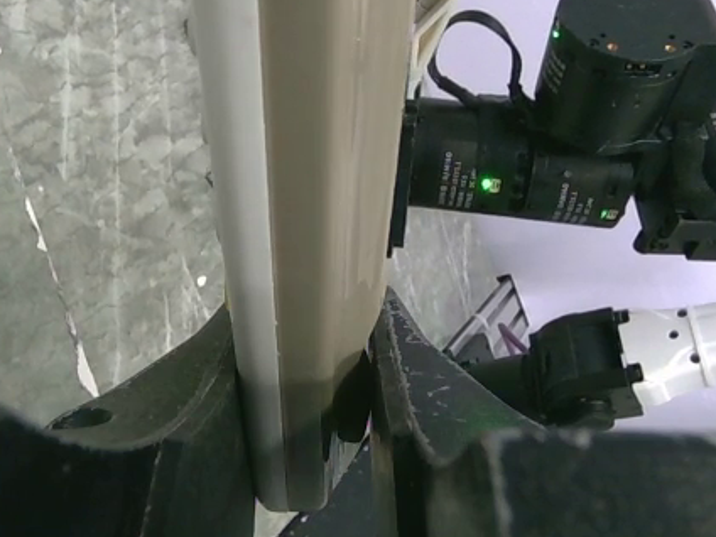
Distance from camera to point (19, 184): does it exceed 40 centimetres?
No.
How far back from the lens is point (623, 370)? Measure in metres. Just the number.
0.484
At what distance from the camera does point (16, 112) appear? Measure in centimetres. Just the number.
26.8
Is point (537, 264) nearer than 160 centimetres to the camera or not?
Yes.
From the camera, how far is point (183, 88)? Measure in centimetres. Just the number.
36.9
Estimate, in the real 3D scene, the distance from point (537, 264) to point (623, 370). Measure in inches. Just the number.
14.2
